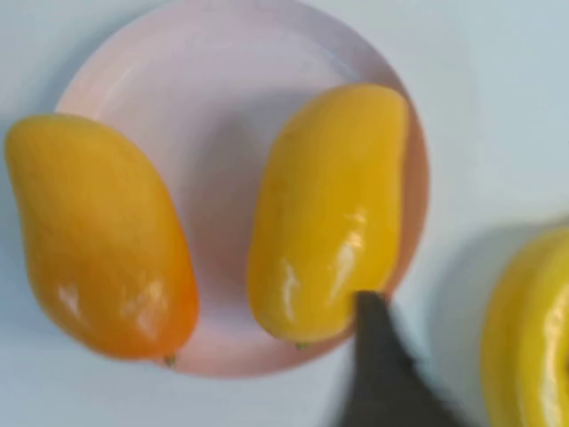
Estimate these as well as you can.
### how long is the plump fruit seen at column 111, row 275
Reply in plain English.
Measured along its longest side, the plump fruit seen at column 111, row 275 is about 0.108 m.

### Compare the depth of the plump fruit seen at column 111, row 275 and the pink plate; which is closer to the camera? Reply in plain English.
Looking at the plump fruit seen at column 111, row 275 and the pink plate, the camera sits closer to the plump fruit.

